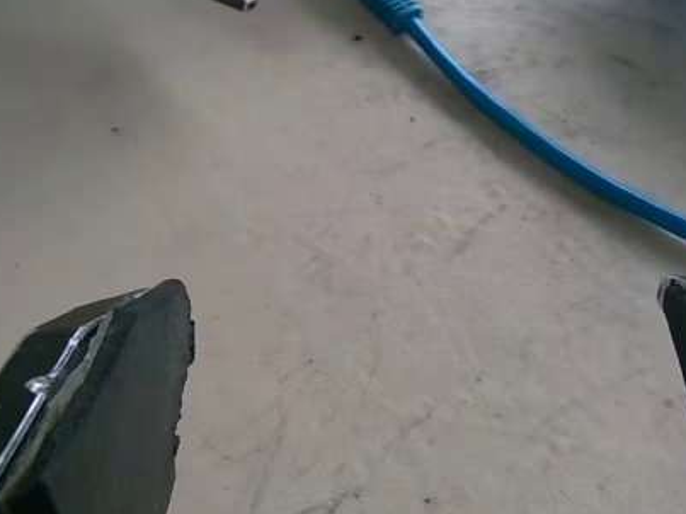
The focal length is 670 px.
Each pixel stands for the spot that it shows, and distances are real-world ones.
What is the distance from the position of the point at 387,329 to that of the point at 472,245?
0.030 m

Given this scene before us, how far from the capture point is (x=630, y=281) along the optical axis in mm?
156

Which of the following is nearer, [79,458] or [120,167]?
[79,458]

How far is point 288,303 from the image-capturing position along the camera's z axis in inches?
5.96

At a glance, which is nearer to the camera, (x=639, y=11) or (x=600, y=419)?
(x=600, y=419)

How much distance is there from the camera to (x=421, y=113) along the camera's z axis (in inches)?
7.04

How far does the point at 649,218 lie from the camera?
0.166m

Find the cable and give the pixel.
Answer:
(579, 172)

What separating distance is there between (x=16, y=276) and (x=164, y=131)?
4.9 centimetres

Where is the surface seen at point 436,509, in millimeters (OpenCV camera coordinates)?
(18, 50, 133)

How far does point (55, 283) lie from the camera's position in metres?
0.151

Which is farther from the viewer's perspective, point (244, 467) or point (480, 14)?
point (480, 14)

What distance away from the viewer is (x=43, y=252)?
154mm

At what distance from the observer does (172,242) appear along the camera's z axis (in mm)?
156

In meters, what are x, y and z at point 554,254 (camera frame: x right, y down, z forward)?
(0.050, -0.001, 0.158)

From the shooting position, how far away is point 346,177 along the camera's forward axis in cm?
16.6

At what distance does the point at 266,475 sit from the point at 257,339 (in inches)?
1.13
